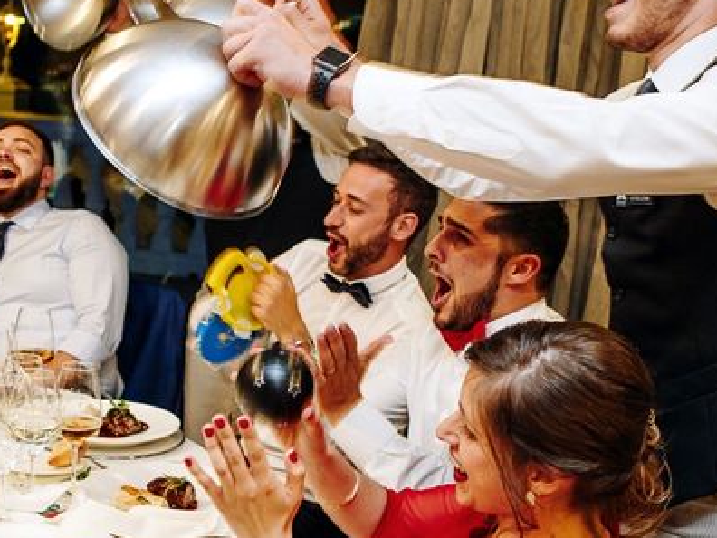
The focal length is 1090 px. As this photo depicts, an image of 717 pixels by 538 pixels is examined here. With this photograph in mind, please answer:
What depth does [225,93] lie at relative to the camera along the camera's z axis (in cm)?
116

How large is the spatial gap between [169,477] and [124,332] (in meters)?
1.36

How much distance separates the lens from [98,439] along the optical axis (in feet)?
6.52

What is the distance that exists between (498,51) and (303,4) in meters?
1.77

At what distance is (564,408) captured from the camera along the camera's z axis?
1.20m

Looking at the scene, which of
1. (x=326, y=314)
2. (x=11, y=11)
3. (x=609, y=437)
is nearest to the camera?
(x=609, y=437)

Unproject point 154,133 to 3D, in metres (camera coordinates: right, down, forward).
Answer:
(-0.21, -0.14, 1.11)

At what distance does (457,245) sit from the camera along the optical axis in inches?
82.3

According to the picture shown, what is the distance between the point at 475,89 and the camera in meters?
1.30

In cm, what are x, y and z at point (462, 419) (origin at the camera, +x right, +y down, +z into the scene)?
(12, 18, 130)

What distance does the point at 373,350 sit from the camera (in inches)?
67.4

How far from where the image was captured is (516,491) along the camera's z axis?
1.23 metres

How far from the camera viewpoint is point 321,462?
152 centimetres

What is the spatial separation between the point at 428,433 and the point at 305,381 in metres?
0.69

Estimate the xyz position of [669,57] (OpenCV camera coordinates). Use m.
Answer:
(0.43, -0.30, 1.57)

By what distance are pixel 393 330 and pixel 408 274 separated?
0.17m

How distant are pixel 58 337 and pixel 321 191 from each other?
2.97ft

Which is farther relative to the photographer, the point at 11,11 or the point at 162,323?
the point at 11,11

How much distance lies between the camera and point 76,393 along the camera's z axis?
5.81 feet

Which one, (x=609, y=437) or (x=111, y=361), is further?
(x=111, y=361)

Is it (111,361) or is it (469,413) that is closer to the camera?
(469,413)

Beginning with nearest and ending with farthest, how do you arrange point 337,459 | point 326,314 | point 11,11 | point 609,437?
1. point 609,437
2. point 337,459
3. point 326,314
4. point 11,11

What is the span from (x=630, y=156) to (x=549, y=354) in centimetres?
26
